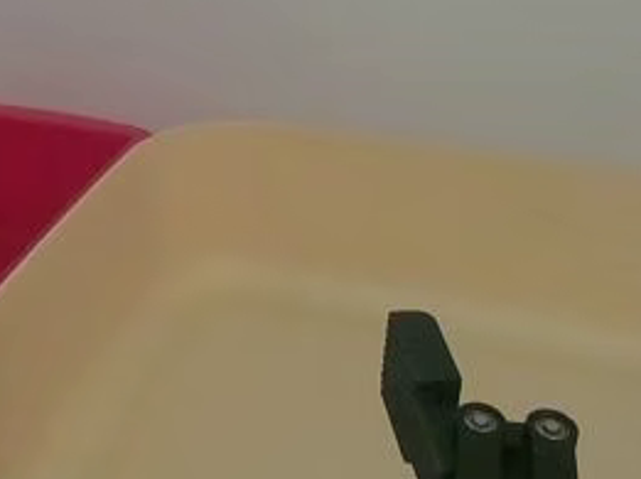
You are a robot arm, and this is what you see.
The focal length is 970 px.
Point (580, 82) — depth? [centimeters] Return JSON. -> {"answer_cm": 46.1}
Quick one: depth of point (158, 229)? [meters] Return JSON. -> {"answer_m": 0.427}
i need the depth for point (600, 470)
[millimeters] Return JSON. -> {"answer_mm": 374}
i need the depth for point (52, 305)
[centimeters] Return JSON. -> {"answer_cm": 34.1}
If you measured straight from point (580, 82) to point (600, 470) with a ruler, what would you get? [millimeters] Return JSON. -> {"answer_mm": 178}
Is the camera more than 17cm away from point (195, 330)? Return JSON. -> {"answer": true}
